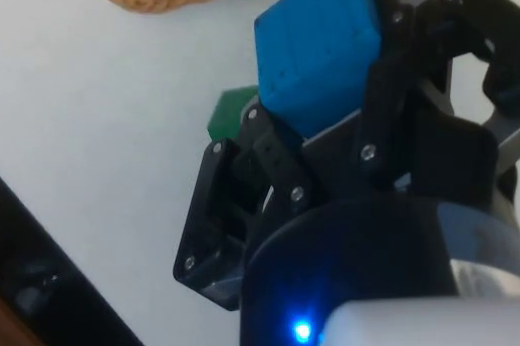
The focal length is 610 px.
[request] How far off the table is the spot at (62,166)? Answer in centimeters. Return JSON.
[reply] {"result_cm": 0.0}
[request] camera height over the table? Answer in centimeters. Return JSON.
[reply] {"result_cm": 38.6}
